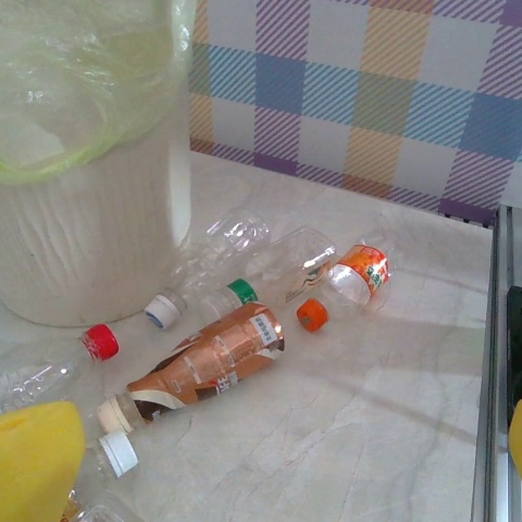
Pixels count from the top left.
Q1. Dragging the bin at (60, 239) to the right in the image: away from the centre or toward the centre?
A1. Toward the centre.

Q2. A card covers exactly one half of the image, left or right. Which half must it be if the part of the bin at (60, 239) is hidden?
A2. Left.

